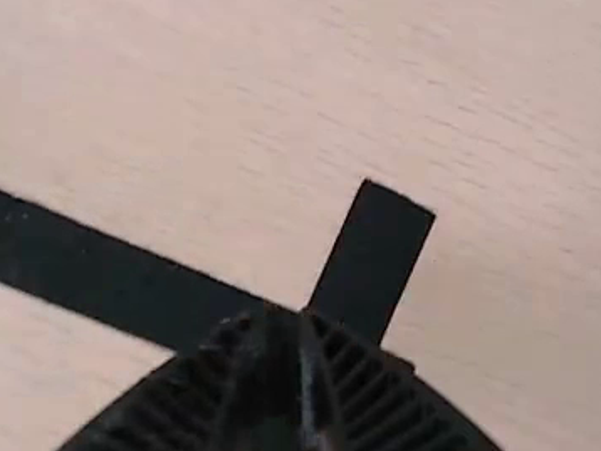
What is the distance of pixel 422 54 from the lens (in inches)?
6.67

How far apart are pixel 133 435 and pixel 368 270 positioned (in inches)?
3.21

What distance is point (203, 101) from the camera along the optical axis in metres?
0.165

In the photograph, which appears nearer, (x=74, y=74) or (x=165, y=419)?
(x=165, y=419)

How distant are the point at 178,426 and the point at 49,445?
0.074 metres

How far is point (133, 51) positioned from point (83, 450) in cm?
9.3

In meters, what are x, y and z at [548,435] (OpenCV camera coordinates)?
(0.057, 0.049, 0.175)

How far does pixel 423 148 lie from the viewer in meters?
0.170

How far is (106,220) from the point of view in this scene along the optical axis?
0.534 feet

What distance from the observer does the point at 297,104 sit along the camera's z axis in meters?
0.167

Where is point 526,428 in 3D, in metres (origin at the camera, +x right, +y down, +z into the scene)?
(0.052, 0.047, 0.174)

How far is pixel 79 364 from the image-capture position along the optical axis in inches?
6.41

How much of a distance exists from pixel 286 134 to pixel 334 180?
15 millimetres

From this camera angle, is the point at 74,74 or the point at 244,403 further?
the point at 74,74

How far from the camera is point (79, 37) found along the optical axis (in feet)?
0.530

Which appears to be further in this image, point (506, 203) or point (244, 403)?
point (506, 203)

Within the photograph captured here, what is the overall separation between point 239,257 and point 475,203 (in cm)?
5.5

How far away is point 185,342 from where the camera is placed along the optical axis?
0.542ft

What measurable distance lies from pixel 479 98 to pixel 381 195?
1.24 inches

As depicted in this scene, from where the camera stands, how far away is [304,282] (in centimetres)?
16.8

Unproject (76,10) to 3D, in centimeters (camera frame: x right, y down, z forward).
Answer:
(-4.7, -4.5, 16.2)
